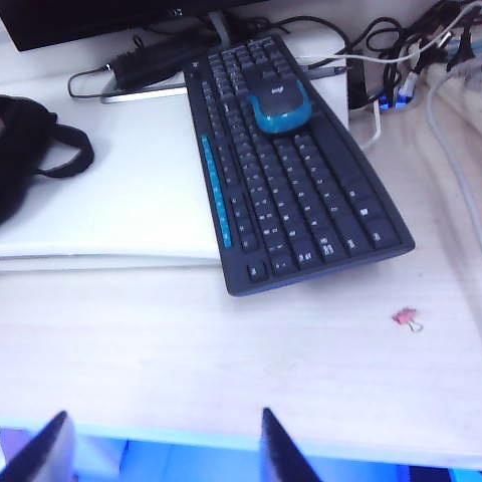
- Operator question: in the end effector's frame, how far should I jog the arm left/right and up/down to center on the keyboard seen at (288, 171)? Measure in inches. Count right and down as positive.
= [2.8, 3.3]
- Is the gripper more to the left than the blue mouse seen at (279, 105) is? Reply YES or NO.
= YES
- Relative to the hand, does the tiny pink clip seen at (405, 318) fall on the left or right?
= right
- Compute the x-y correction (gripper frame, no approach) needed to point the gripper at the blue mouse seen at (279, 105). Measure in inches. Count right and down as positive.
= [2.6, 1.6]
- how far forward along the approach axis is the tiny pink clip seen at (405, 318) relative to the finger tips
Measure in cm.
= 22.4
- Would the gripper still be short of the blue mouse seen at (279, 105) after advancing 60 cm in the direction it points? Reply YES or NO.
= NO
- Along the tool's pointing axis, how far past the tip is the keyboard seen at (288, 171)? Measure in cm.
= 33.1
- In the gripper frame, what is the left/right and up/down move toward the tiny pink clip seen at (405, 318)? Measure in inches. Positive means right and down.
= [6.3, 6.6]
